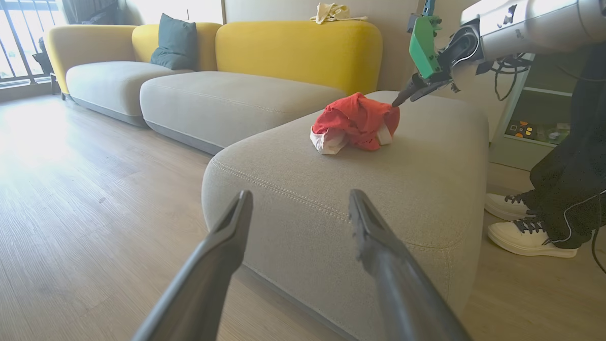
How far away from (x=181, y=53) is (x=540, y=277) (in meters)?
2.110

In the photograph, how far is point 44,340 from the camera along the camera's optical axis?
50.6cm

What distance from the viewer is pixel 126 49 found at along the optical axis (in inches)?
82.35

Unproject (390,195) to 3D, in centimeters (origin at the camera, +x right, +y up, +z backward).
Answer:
(14.4, -4.2, -41.2)

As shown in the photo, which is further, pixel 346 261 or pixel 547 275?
pixel 547 275

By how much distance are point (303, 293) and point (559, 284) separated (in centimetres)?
80.1

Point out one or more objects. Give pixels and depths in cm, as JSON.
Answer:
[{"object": "seat", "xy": [431, 159], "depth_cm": 50.8}, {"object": "yellow-backed sofa", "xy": [294, 48], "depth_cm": 130.9}]

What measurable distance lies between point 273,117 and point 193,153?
2.008 ft

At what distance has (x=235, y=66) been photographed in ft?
5.209

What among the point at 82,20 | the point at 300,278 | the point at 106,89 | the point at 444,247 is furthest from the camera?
the point at 82,20

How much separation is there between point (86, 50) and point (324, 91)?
6.843 ft

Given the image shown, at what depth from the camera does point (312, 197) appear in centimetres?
43.6

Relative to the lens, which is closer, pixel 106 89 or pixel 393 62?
pixel 393 62

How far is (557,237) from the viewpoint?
2.395ft

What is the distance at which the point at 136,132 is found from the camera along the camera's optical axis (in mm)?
1522

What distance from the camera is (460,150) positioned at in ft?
1.857

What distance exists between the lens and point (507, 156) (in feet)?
4.637

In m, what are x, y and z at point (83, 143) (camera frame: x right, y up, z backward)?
(-1.224, 0.152, -1.368)
